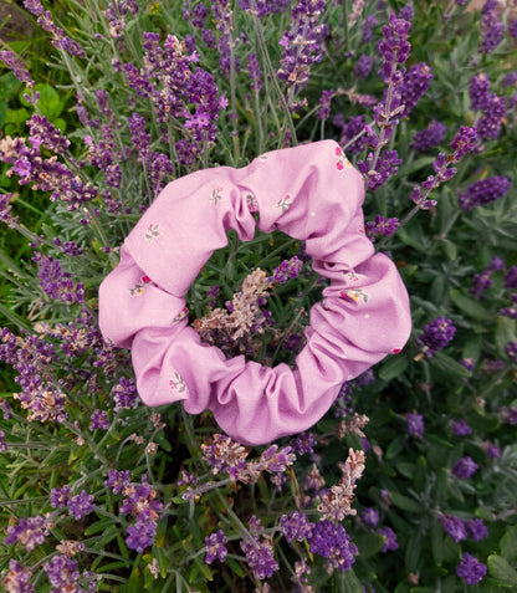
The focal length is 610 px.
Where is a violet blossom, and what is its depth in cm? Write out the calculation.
Pixel: (333, 545)
Endpoints: (316, 524), (351, 566)
Size in pixels = √((351 - 316)² + (566 - 524)²) = 55 px
Real size ≈ 2.1 cm
Distance from the camera = focal length · real size / size in pixels = 610 · 2.1 / 55 = 23.3 cm
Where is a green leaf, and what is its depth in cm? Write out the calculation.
Pixel: (469, 306)
Endpoints: (450, 292), (486, 318)
Size in pixels = √((486 - 450)² + (318 - 292)²) = 44 px
Real size ≈ 2.5 cm
Distance from the camera = focal length · real size / size in pixels = 610 · 2.5 / 44 = 34.7 cm
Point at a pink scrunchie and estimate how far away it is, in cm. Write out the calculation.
Pixel: (201, 230)
Endpoints: (134, 364), (363, 225)
Size in pixels = √((363 - 134)² + (364 - 225)²) = 268 px
Real size ≈ 10.2 cm
Distance from the camera = focal length · real size / size in pixels = 610 · 10.2 / 268 = 23.2 cm
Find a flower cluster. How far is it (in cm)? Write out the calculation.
Pixel: (343, 490)
Endpoints: (328, 520), (361, 451)
Size in pixels = √((361 - 328)² + (520 - 451)²) = 76 px
Real size ≈ 2.7 cm
Distance from the camera = focal length · real size / size in pixels = 610 · 2.7 / 76 = 21.7 cm
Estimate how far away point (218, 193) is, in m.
0.232
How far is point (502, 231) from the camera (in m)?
0.362
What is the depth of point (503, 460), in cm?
34.6
